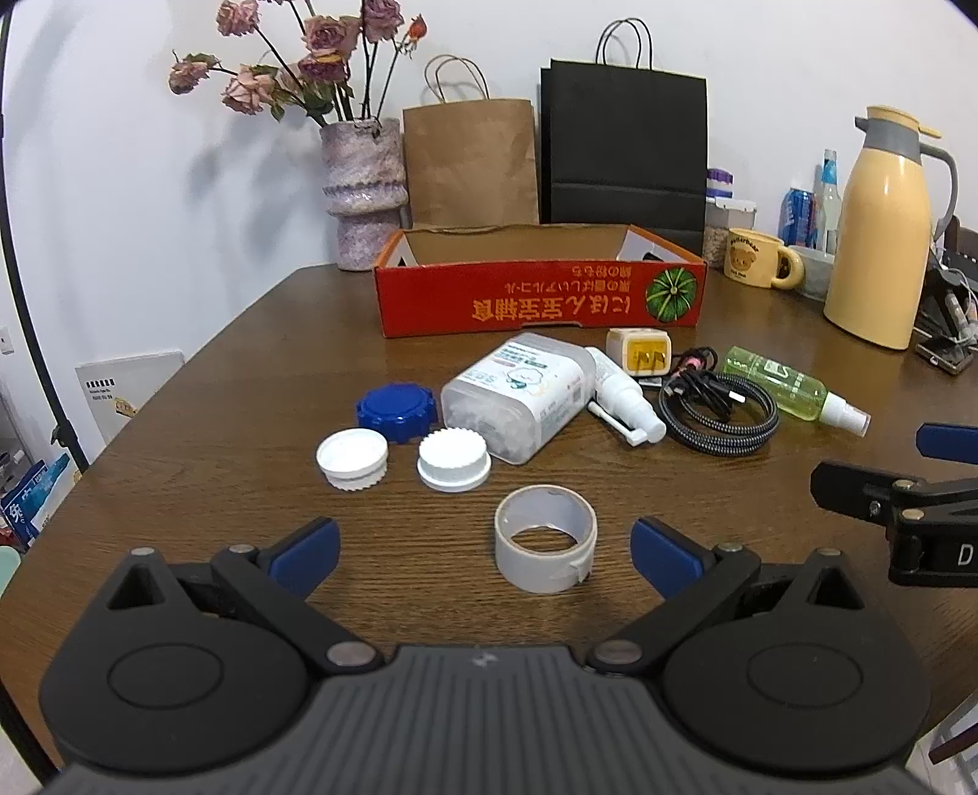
Let me know the depth of the tape roll seen at (562,509). Answer in a sentence.
Answer: In camera coordinates, the tape roll seen at (562,509) has a depth of 20.9 centimeters.
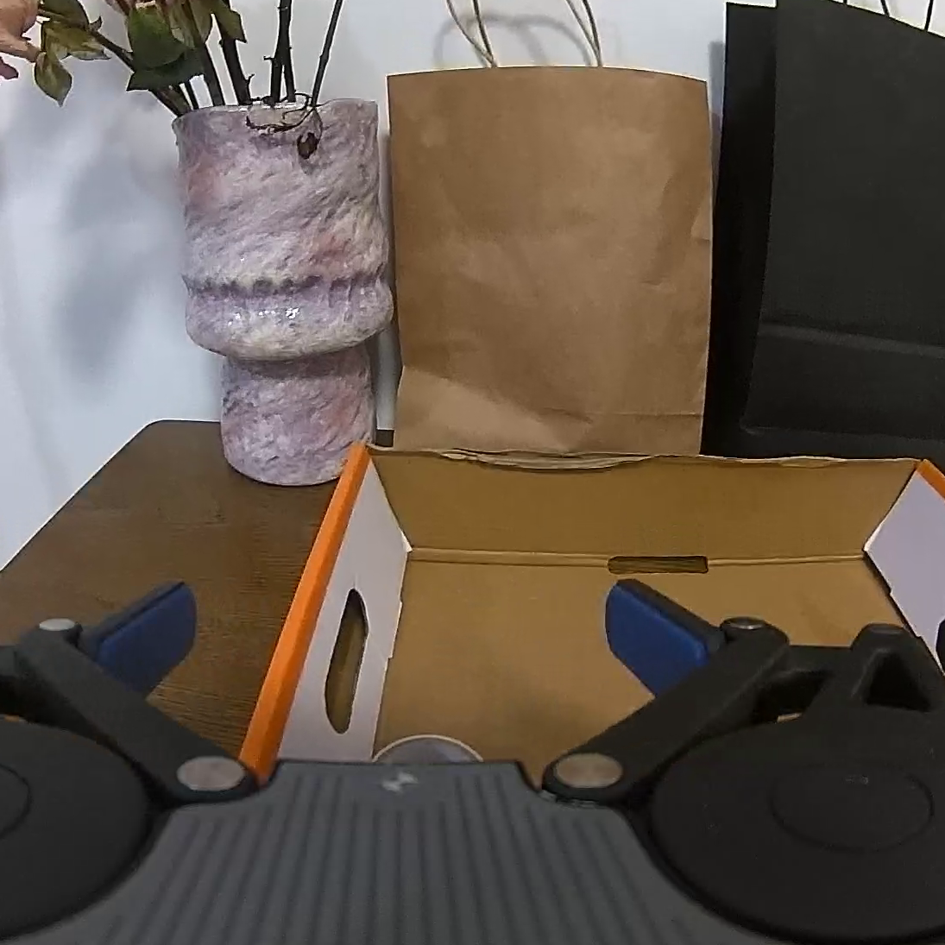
Let me know the depth of the black paper bag seen at (891,215). Answer in a sentence.
Answer: In camera coordinates, the black paper bag seen at (891,215) has a depth of 27.8 centimeters.
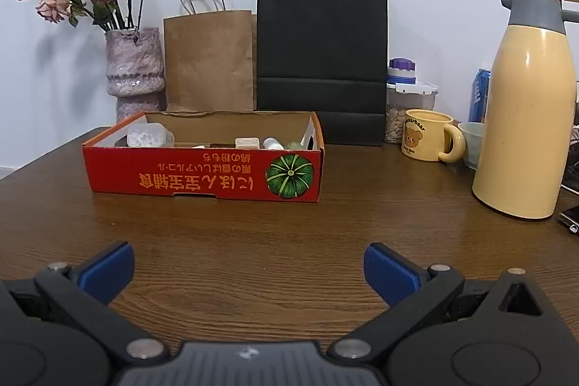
Let me know the depth of the tall cream flask seen at (532,87). Answer in a sentence.
Answer: In camera coordinates, the tall cream flask seen at (532,87) has a depth of 31.8 centimeters.
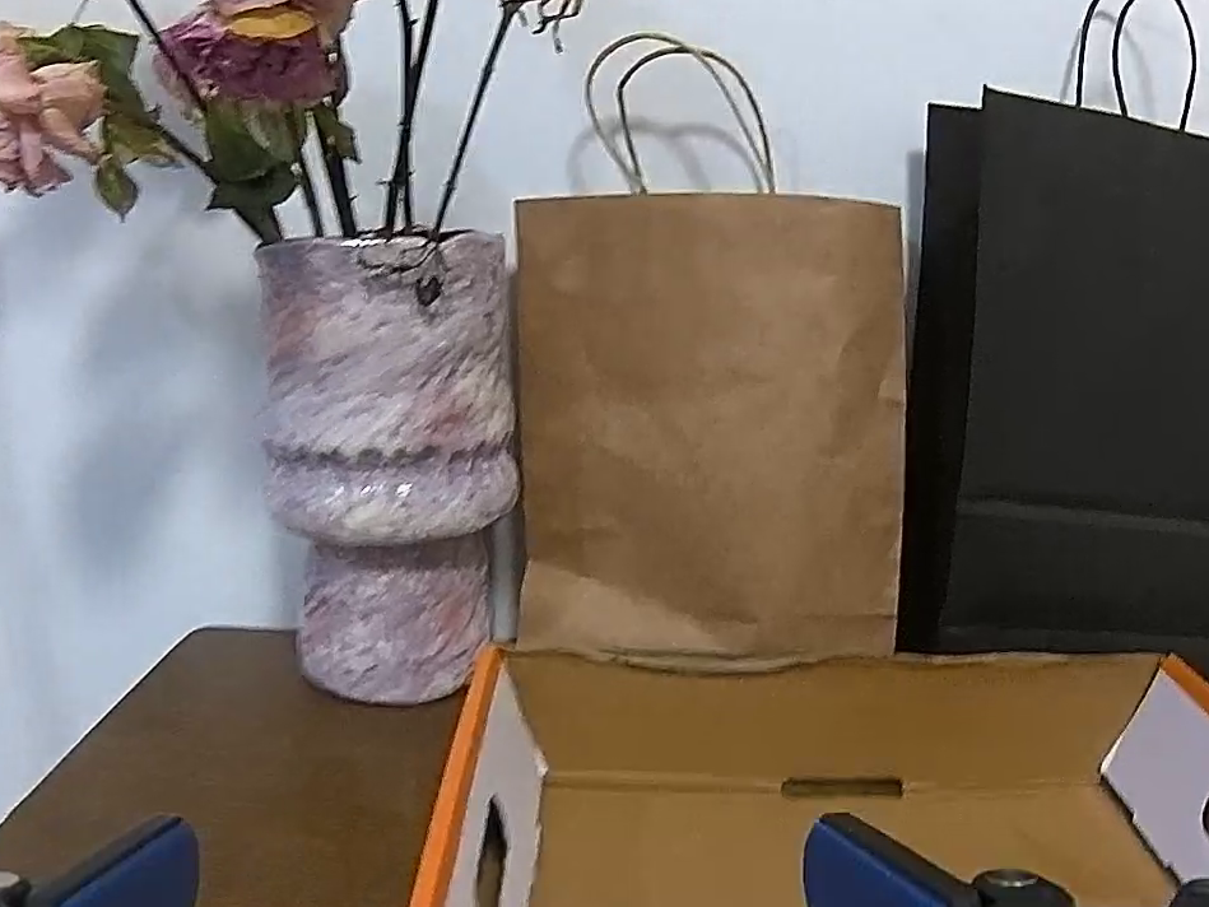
Let me know the depth of the cardboard box seen at (638,809). Answer in a sentence.
Answer: In camera coordinates, the cardboard box seen at (638,809) has a depth of 40.4 centimeters.
